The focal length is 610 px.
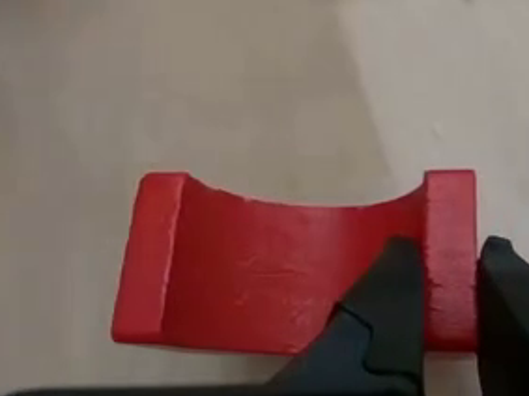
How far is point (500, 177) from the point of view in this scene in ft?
0.46

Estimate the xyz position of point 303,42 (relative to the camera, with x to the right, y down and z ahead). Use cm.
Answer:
(1.2, -4.6, 18.0)

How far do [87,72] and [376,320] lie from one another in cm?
16.3

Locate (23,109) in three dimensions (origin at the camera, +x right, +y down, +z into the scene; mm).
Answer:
(-75, -29, 213)

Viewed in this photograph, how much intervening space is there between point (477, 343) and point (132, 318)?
56 millimetres

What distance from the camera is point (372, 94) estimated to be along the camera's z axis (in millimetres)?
163

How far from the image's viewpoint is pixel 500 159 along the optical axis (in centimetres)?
14.1

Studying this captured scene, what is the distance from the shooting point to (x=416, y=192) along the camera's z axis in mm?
111

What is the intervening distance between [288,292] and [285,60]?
0.286ft

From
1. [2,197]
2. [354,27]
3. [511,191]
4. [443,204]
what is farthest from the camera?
[2,197]

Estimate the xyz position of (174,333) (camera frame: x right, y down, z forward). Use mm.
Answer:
(-14, 23, 109)

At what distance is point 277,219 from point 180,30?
104 millimetres

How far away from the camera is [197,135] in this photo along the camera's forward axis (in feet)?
0.60

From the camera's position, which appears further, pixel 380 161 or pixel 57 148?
pixel 57 148

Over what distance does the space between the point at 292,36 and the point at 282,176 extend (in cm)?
4.7

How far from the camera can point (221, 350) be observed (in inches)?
4.50

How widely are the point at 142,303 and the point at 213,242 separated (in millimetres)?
17

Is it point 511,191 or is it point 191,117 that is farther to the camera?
point 191,117

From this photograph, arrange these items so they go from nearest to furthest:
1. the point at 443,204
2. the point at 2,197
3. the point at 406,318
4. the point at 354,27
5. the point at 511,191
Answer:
1. the point at 406,318
2. the point at 443,204
3. the point at 511,191
4. the point at 354,27
5. the point at 2,197

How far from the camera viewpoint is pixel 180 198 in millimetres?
113

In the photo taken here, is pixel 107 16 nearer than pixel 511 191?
No

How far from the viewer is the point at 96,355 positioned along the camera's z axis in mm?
166

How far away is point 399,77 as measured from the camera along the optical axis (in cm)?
16.2
